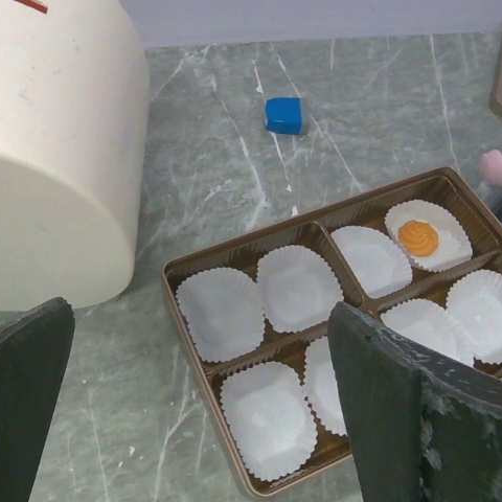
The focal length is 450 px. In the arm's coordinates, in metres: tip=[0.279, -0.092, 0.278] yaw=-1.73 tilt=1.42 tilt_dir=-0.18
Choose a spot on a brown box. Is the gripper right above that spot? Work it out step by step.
Brown box: pixel (438, 187)
Spot straight below the gripper: (183, 435)
Gap right in the picture ≈ 0.253 m
Gap up in the picture ≈ 0.239 m
Picture right, in the arm's axes = (cos(yaw), sin(yaw)) = (cos(-1.73), sin(-1.73)) = (-0.159, -0.987)
Picture up, in the arm's axes = (-sin(yaw), cos(yaw)) = (0.987, -0.159)
Move = gap right × picture right + gap up × picture up = 0.253 × (-0.159, -0.987) + 0.239 × (0.987, -0.159) = (0.196, -0.288) m
Target = tip + move = (0.279, -0.092) + (0.196, -0.288) = (0.475, -0.380) m
Length of the move = √(0.196² + (-0.288)²) = 0.348 m
Lined up (within 0.02 m)? 0.348 ≥ 0.02, so no
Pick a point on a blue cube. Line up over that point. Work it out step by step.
Blue cube: pixel (288, 114)
Spot straight below the gripper: (183, 435)
Gap right in the picture ≈ 0.106 m
Gap up in the picture ≈ 0.350 m
Picture right, in the arm's axes = (cos(yaw), sin(yaw)) = (cos(-1.73), sin(-1.73)) = (-0.159, -0.987)
Picture up, in the arm's axes = (-sin(yaw), cos(yaw)) = (0.987, -0.159)
Move = gap right × picture right + gap up × picture up = 0.106 × (-0.159, -0.987) + 0.350 × (0.987, -0.159) = (0.329, -0.160) m
Target = tip + move = (0.279, -0.092) + (0.329, -0.160) = (0.608, -0.252) m
Length of the move = √(0.329² + (-0.160)²) = 0.366 m
Lined up to begin with (within 0.02 m)? 0.366 ≥ 0.02, so no
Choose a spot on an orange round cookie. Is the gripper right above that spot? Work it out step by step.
Orange round cookie: pixel (416, 234)
Spot straight below the gripper: (183, 435)
Gap right in the picture ≈ 0.231 m
Gap up in the picture ≈ 0.195 m
Picture right, in the arm's axes = (cos(yaw), sin(yaw)) = (cos(-1.73), sin(-1.73)) = (-0.159, -0.987)
Picture up, in the arm's axes = (-sin(yaw), cos(yaw)) = (0.987, -0.159)
Move = gap right × picture right + gap up × picture up = 0.231 × (-0.159, -0.987) + 0.195 × (0.987, -0.159) = (0.156, -0.259) m
Target = tip + move = (0.279, -0.092) + (0.156, -0.259) = (0.435, -0.351) m
Length of the move = √(0.156² + (-0.259)²) = 0.302 m
Lined up (within 0.02 m)? 0.302 ≥ 0.02, so no
